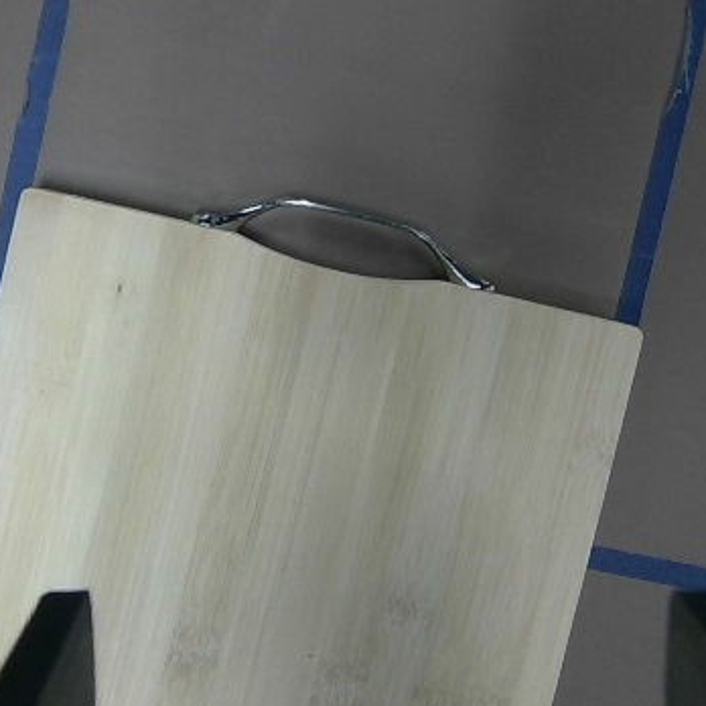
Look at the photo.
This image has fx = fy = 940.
gripper lateral delta to the bamboo cutting board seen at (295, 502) (centimeters; positive means right): -1.6
